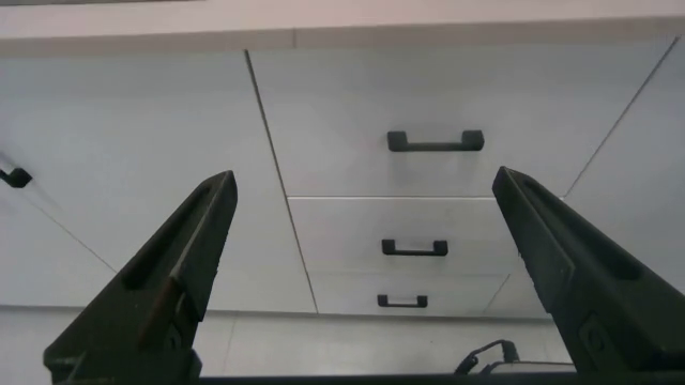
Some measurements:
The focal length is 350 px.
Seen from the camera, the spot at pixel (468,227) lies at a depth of 0.52 m.
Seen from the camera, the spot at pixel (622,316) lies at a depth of 0.07 m.
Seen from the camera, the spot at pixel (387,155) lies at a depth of 0.41 m.
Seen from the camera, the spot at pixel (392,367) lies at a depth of 0.84 m.
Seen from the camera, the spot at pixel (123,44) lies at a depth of 0.31 m.
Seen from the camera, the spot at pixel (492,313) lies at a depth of 0.80 m.
